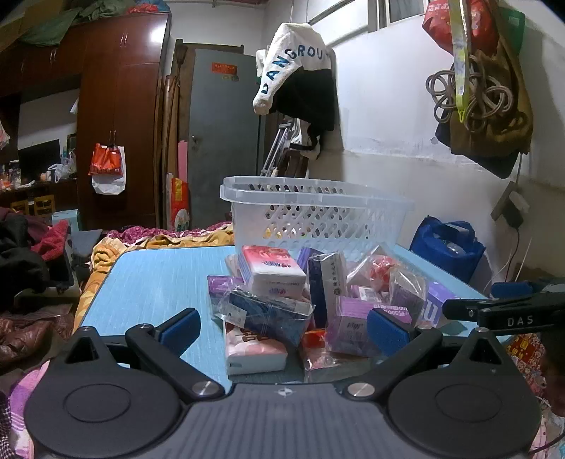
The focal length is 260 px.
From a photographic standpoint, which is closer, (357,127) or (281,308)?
(281,308)

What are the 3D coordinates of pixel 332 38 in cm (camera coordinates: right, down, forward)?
(30.6, -132.4, 122.4)

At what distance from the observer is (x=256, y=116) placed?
8.487 feet

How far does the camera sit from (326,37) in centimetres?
126.9

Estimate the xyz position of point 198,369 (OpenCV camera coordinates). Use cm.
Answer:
(-7.4, 10.4, 20.7)

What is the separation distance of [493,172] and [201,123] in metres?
2.567

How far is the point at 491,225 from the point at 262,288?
0.779 m

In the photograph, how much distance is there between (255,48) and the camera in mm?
2378

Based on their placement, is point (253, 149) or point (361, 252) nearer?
point (361, 252)

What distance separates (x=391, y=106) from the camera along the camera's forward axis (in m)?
0.975

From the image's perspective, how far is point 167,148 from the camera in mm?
2296

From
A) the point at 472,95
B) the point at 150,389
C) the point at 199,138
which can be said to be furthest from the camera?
the point at 199,138

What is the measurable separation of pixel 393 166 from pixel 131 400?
3.868ft

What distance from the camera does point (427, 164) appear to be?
0.859 meters

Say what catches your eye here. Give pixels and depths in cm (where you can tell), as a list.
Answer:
- blue table [155,279]: 34.5 cm
- white wall [405,117]: 91.2 cm
- clear plastic basket [315,215]
- pink-and-white tissue pack [252,350]: 20.2 cm

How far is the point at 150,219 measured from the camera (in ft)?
7.258

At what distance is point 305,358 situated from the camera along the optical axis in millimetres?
204

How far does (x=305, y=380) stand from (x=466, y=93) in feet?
2.177
